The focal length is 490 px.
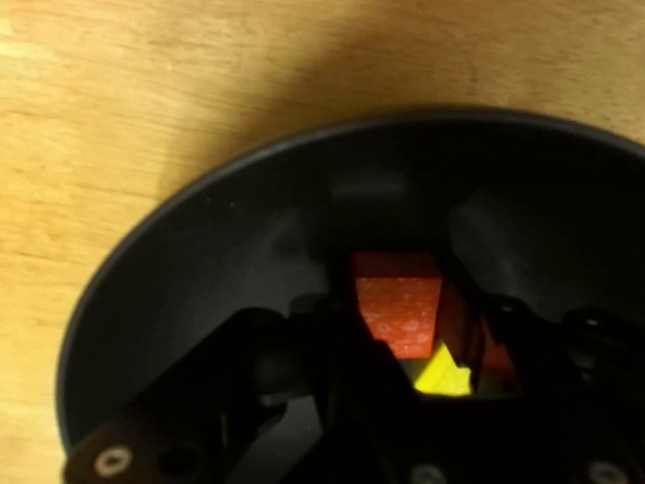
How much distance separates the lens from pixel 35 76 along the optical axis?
0.464 feet

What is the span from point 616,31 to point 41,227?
0.610 feet

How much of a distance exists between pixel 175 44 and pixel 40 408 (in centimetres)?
16.3

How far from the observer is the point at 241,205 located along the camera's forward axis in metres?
0.145

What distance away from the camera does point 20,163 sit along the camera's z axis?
154 millimetres

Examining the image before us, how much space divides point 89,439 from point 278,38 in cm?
11.0

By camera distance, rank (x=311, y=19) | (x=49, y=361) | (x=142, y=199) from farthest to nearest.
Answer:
1. (x=49, y=361)
2. (x=142, y=199)
3. (x=311, y=19)

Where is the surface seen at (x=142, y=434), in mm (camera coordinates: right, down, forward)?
(-30, 32, 82)

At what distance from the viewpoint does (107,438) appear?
81mm

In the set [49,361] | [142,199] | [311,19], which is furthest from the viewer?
[49,361]

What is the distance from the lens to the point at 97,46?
0.138 m

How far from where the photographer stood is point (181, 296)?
154mm

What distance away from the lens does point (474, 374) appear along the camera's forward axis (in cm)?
13.2

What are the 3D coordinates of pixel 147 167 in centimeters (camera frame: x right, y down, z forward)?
(-5.6, -2.4, 15.5)

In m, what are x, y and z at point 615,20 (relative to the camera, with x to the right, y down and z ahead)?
(0.080, -0.060, 0.137)

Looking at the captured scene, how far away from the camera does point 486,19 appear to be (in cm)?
13.6

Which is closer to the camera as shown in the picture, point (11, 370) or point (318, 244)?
point (318, 244)

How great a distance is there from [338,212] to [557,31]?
79 millimetres

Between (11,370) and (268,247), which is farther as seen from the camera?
(11,370)

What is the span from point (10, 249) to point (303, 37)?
123 millimetres

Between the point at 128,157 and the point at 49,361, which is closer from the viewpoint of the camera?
the point at 128,157

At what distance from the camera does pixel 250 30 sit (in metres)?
0.137

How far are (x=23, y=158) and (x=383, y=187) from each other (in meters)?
0.113
